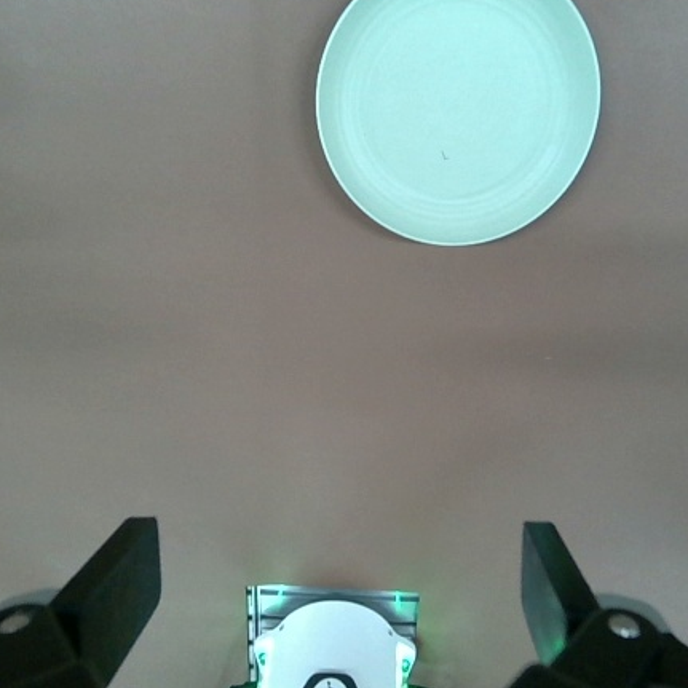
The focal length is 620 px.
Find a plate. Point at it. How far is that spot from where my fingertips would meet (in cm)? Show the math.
Where the fingertips would meet: pixel (346, 535), depth ≈ 16.4 cm
Plate: pixel (458, 80), depth ≈ 50.0 cm
Forward = object depth − fingertip depth = 50.0 − 16.4 = 33.6 cm
Right of the fingertips ≈ 6.9 cm
Down from the fingertips ≈ -24.6 cm
Distance = √(forward² + right² + down²) = √(33.6² + 6.9² + (-24.6)²) = 42.2 cm
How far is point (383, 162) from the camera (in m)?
0.52
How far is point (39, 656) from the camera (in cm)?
9.8
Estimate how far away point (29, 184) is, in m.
0.53
